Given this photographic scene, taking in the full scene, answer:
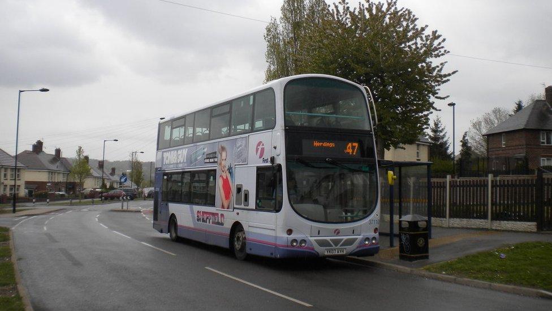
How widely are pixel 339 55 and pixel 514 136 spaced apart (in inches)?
1668

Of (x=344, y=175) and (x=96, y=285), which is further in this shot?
(x=344, y=175)

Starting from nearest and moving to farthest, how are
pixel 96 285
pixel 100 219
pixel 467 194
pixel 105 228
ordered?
pixel 96 285 < pixel 467 194 < pixel 105 228 < pixel 100 219

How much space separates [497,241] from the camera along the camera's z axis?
14117mm

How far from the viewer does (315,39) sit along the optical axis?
1988cm

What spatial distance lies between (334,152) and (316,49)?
924cm

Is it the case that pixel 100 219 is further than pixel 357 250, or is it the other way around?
pixel 100 219

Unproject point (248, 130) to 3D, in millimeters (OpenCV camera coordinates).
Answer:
(-728, -660, 13328)

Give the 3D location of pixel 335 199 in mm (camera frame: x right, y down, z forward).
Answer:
(1385, 1021, 11773)

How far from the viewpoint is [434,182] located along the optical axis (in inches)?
795

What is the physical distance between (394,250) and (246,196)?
4.73 m

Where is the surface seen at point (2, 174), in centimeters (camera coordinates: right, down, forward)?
(-4011, 282, 7369)

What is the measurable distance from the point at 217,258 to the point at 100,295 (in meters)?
5.53

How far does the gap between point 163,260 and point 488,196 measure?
1117 centimetres

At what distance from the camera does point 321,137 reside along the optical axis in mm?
12000

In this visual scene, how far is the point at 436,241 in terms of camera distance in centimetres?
1527

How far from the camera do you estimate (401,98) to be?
60.7ft

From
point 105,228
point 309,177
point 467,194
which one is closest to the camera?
point 309,177

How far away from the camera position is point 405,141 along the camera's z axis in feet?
64.1

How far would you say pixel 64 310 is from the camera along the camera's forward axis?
7.75 meters

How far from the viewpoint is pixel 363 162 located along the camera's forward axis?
12.3m

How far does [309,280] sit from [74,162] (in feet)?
224

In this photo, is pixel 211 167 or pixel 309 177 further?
pixel 211 167
